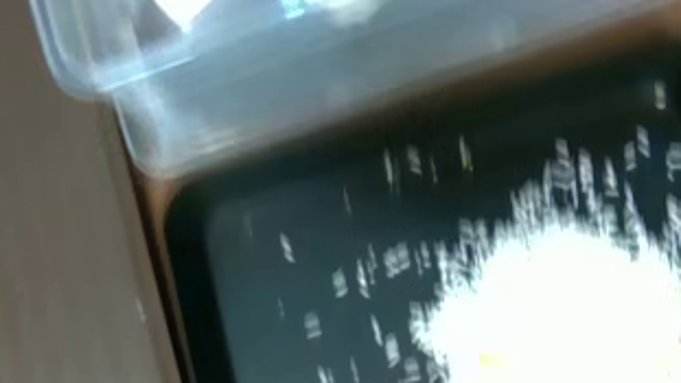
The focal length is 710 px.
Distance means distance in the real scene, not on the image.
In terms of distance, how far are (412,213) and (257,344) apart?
10.2cm

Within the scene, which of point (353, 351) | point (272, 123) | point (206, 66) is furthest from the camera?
point (272, 123)

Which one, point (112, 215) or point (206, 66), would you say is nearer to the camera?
point (206, 66)

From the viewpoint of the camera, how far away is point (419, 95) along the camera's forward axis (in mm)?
371

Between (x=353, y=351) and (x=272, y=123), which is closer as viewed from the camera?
(x=353, y=351)

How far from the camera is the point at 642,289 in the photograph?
1.105 ft

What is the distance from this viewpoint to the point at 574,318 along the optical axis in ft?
1.104

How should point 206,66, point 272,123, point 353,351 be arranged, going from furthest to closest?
point 272,123
point 353,351
point 206,66

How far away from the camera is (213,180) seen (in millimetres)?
368

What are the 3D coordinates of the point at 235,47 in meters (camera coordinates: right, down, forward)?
(-0.045, -0.060, 0.306)

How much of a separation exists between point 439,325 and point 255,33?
0.160 m

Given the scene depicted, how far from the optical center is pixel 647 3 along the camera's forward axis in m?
0.374

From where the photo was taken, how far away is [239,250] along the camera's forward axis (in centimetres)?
36.5

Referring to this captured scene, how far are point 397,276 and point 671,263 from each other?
0.127m

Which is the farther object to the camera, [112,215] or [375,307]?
[112,215]

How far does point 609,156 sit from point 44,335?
303mm

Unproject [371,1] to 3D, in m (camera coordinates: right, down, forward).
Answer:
(0.012, -0.078, 0.305)

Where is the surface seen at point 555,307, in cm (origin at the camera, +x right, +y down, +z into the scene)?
(10.1, 5.6, 33.9)

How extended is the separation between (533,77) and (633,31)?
58 millimetres

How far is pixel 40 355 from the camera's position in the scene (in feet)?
1.182

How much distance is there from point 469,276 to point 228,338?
12.3 cm

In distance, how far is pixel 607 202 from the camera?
0.351m

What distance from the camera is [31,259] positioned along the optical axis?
376 millimetres
